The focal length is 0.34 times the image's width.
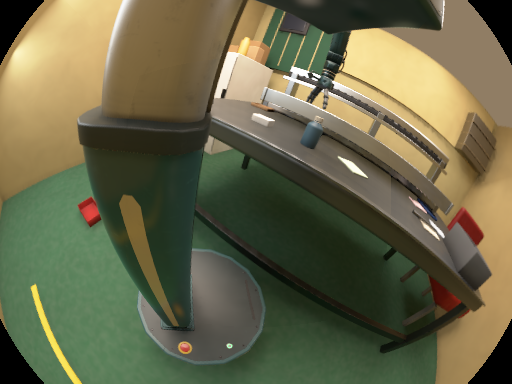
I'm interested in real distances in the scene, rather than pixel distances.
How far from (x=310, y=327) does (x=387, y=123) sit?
1.627 m

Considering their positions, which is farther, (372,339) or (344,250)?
(344,250)

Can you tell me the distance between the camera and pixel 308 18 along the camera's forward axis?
21.2 cm

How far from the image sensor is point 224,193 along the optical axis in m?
1.531

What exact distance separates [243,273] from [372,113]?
150.9cm

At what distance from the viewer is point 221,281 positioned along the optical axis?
64.8cm

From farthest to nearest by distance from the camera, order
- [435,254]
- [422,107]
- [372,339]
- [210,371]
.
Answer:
[422,107]
[372,339]
[210,371]
[435,254]

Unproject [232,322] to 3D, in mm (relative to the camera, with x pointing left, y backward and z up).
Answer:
(89, -515, -491)

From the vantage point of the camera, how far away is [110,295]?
1.767ft

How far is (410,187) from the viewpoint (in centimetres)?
92.4

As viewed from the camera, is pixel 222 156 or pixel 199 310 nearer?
pixel 199 310

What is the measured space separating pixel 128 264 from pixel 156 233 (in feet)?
0.271

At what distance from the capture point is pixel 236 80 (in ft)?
5.292

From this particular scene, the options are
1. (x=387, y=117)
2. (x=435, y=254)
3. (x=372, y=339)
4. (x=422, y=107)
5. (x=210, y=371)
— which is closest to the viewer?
(x=435, y=254)

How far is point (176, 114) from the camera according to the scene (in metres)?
0.089

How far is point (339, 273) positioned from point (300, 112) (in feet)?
3.994

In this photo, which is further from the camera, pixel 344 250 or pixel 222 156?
pixel 222 156

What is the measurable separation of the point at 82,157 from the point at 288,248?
217.9 centimetres

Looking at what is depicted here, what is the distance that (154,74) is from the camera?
68mm

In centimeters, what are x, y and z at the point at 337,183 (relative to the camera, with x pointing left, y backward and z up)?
(-22.5, -43.9, 2.3)

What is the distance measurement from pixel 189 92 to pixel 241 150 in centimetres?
50.1

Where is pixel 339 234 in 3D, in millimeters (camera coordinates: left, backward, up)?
(-847, -1570, -431)

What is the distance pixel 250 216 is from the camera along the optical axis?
1.398 m
